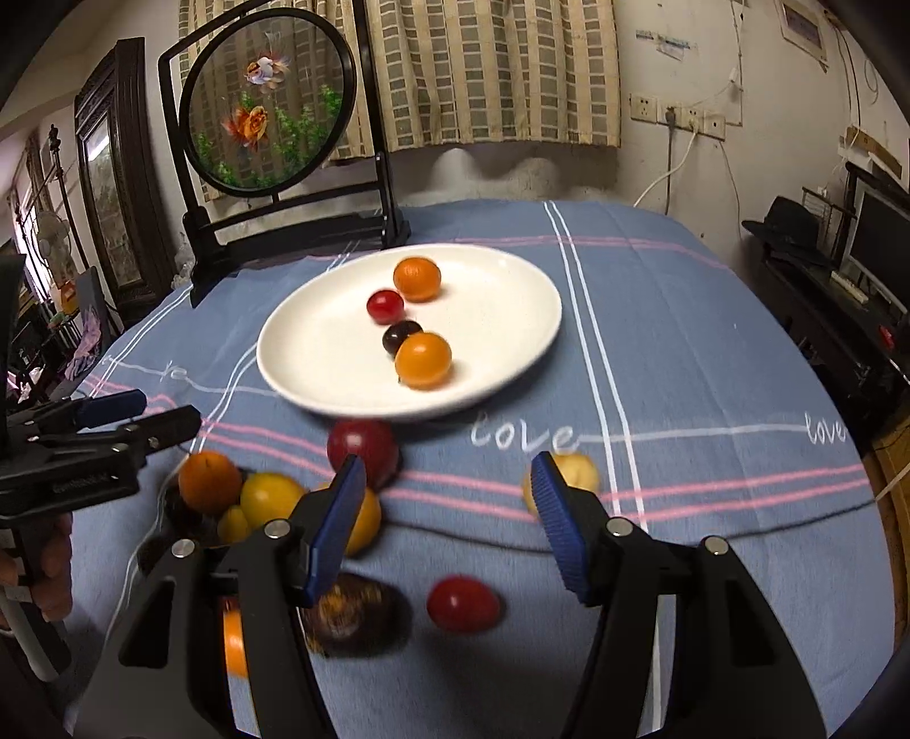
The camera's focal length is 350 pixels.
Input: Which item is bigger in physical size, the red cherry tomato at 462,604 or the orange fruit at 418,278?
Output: The orange fruit.
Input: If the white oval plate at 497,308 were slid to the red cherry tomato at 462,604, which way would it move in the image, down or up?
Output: Down.
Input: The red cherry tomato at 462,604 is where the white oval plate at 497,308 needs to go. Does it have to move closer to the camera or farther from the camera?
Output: Closer.
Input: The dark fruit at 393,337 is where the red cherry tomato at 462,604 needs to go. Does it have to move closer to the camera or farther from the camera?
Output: Farther.
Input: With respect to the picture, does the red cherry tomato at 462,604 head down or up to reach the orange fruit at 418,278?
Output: Up.
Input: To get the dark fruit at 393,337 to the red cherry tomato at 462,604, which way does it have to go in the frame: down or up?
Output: Down.
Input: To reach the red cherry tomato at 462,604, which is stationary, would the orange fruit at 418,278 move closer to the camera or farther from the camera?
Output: Closer.
